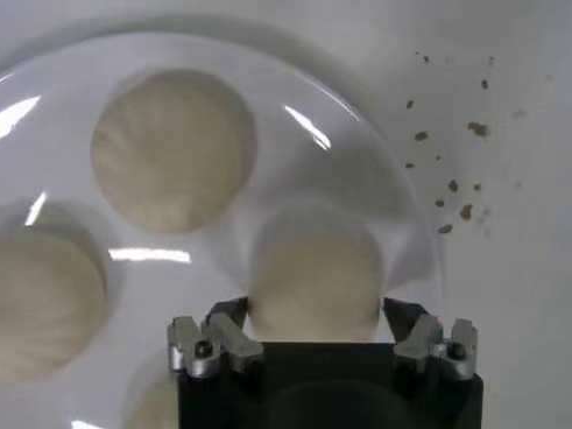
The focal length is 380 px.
Prompt: camera to the surface at x=152, y=259 distance pls
Response: About 23.9 centimeters

Prompt: At what distance from the camera does the surface at x=54, y=203 appear?
Response: About 22.9 centimeters

Prompt: Find the depth of the surface at x=107, y=187.
Response: About 22.5 centimeters

Prompt: How distant is the surface at x=219, y=98 from the surface at x=152, y=259?
Response: About 10.6 centimeters

